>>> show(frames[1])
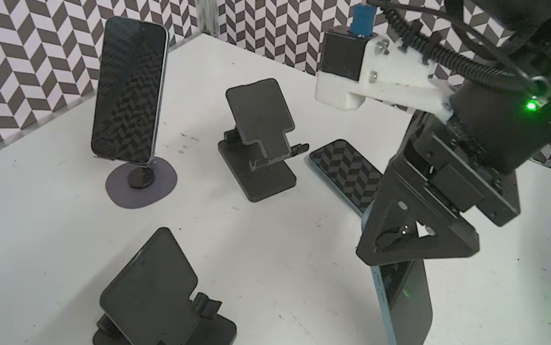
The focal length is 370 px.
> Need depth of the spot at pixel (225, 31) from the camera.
81.5 cm
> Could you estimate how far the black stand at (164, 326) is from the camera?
30.2 cm
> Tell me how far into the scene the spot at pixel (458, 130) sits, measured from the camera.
20.6 cm
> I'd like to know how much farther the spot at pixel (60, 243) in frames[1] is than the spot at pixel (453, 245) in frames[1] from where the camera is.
22.1 cm
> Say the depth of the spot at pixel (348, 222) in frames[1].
45.7 cm
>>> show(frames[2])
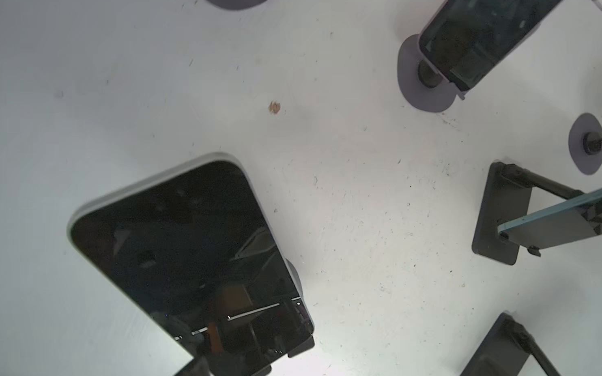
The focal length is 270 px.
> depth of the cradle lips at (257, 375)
18.7 cm
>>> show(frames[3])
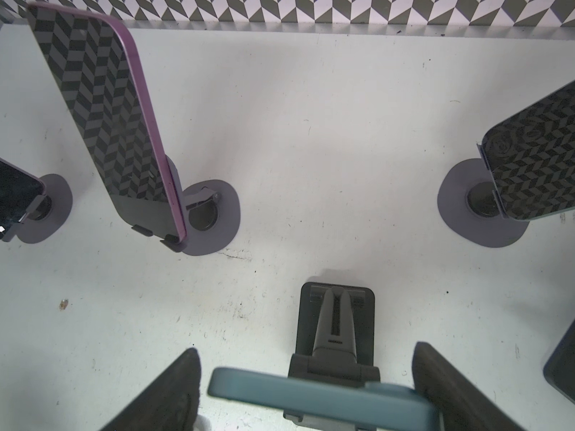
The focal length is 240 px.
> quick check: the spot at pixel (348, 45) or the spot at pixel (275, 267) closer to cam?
the spot at pixel (275, 267)
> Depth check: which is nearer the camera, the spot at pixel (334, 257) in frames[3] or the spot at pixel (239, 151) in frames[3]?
the spot at pixel (334, 257) in frames[3]
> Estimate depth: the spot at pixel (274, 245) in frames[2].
15.7 cm
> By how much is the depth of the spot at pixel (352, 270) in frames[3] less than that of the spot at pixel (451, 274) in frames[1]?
18.0 cm
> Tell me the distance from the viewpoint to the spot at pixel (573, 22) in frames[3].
26.7 cm
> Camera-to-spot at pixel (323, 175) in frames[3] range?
26.9 cm
